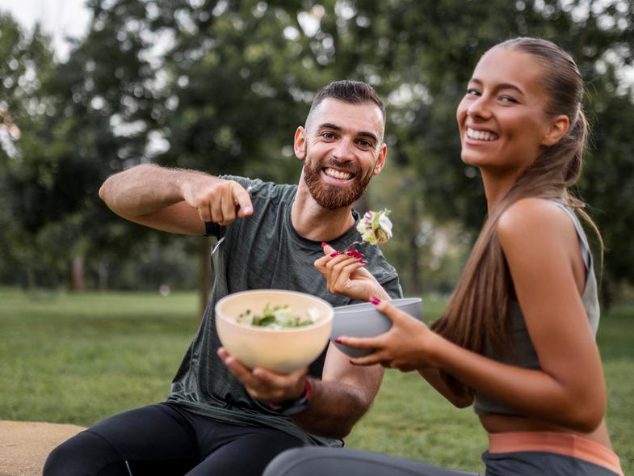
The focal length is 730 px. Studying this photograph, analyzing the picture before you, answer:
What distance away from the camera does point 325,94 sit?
2940 mm

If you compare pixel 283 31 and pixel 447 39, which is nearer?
pixel 447 39

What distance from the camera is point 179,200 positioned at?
2.76 meters

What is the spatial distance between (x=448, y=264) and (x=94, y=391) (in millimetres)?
53801

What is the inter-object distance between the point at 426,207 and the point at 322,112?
2265cm

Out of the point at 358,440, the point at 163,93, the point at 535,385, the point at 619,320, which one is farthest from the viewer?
the point at 619,320

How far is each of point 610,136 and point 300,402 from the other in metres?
13.7

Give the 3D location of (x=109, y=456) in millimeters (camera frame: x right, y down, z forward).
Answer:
(-712, 747, 2489)

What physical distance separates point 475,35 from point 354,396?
12092 mm

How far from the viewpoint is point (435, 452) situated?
5.68 metres

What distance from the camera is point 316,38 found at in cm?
1824

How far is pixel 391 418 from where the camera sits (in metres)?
7.23

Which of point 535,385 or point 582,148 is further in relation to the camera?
point 582,148

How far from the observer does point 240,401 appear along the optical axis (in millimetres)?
2731

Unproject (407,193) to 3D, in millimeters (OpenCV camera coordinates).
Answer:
(3421, -1688, 27763)

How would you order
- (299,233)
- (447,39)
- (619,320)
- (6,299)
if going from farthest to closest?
(6,299)
(619,320)
(447,39)
(299,233)

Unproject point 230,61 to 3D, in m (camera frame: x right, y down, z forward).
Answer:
(-1.83, -3.72, 15.29)

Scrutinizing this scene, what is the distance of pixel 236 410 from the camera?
2718 mm

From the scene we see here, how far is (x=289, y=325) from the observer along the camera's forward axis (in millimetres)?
1846

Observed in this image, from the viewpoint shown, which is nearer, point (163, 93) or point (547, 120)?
point (547, 120)

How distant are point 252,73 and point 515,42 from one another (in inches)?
551

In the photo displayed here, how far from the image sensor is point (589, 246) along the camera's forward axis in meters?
1.82

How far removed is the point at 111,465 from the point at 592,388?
1.61 meters
